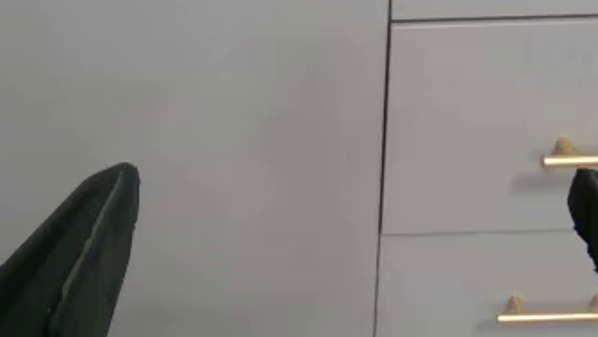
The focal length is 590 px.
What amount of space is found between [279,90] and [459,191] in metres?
0.21

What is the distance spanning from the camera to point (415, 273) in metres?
0.67

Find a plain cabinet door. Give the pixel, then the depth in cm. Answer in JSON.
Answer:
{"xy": [141, 90], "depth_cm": 51.8}

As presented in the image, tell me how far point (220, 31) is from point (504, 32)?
228 millimetres

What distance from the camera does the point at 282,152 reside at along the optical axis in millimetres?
557

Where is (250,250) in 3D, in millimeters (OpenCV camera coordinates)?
(-54, 93, 655)

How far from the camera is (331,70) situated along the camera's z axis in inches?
19.66

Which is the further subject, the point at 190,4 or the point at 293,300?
the point at 293,300

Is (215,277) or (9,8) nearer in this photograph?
(9,8)

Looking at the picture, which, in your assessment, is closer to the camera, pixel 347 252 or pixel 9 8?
pixel 9 8

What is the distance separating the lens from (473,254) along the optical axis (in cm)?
64.3

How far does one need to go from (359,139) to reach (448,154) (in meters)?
0.09

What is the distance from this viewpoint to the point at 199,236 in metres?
0.64

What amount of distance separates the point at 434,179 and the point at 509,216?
0.326 ft

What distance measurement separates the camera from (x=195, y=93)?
0.52m

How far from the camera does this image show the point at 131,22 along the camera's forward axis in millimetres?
477

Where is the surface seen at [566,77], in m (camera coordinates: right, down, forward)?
(0.227, -0.077, 0.492)

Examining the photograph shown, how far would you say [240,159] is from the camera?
0.57 meters
